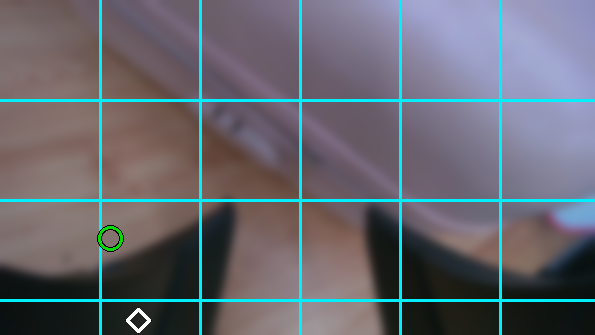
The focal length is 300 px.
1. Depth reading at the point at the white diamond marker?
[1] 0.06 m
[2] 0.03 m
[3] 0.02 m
1
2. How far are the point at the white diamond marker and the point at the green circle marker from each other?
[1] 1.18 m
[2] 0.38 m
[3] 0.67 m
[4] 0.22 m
4
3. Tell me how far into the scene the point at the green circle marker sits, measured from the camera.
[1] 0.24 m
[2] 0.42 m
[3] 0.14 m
1
